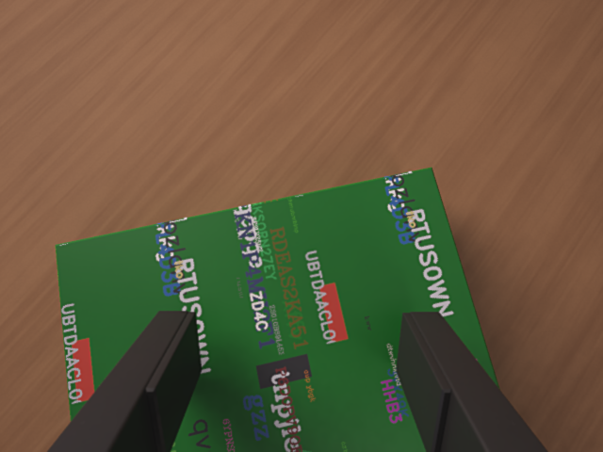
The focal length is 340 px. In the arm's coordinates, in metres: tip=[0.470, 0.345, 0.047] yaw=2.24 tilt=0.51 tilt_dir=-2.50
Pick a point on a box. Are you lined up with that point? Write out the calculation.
Box: pixel (278, 313)
Where the gripper would land: (298, 338)
Offset right in the picture ≈ -0.007 m
Offset up in the picture ≈ 0.008 m
Picture right, in the arm's axes = (cos(yaw), sin(yaw)) = (cos(2.24), sin(2.24)) = (-0.620, 0.784)
Picture up, in the arm's axes = (-sin(yaw), cos(yaw)) = (-0.784, -0.620)
Move = offset right × picture right + offset up × picture up = -0.007 × (-0.620, 0.784) + 0.008 × (-0.784, -0.620) = (-0.002, -0.010) m
Target = tip + move = (0.470, 0.345) + (-0.002, -0.010) = (0.468, 0.335) m
Length of the move = √((-0.002)² + (-0.010)²) = 0.010 m
Lined up (within 0.02 m)? 0.010 < 0.02, so yes
